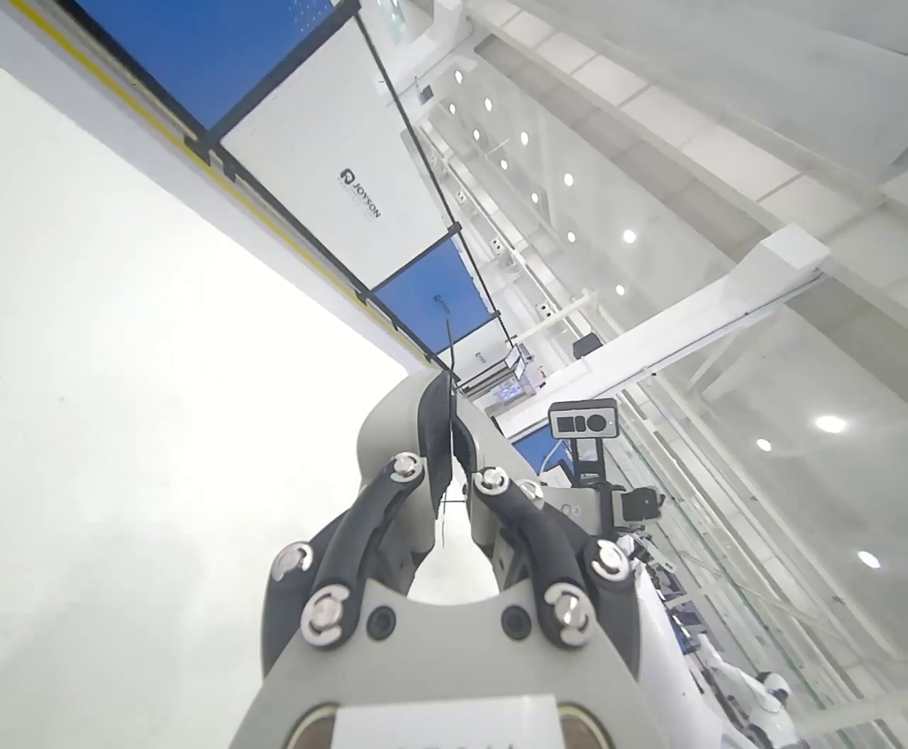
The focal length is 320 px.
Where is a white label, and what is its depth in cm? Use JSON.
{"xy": [496, 721], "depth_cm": 4.7}
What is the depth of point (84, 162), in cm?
26.8
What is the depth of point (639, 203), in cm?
357.3
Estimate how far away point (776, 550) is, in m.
3.72
